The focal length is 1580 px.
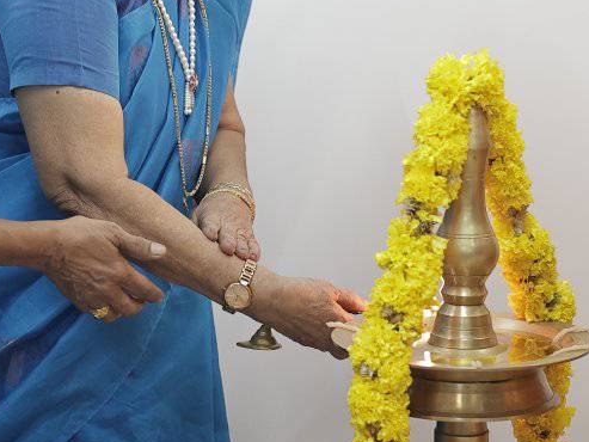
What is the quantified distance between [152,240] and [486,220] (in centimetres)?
43

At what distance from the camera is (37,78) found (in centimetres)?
197

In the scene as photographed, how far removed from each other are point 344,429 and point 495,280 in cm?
39

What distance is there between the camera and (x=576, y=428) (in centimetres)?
259

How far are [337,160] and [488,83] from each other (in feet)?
2.42

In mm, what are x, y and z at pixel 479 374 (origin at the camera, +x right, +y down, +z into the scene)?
(229, 190, 1979)

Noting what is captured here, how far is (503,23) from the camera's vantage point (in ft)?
8.23

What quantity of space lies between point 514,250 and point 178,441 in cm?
54

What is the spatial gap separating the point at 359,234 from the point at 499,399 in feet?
2.40

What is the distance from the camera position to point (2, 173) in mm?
2113

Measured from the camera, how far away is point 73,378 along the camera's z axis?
2.15m

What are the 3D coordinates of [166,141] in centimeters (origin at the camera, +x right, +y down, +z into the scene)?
(-18, -11, 219)

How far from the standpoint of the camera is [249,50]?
8.93ft

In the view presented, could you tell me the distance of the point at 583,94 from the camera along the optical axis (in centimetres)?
248

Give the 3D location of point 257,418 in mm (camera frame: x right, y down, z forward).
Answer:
(-66, 349, 2820)

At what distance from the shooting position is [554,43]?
248 centimetres

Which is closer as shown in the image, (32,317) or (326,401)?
(32,317)

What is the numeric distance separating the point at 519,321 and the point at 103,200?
62cm

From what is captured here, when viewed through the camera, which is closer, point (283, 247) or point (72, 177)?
point (72, 177)

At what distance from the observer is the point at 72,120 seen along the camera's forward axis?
199 cm

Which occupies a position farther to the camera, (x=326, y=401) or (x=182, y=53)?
(x=326, y=401)
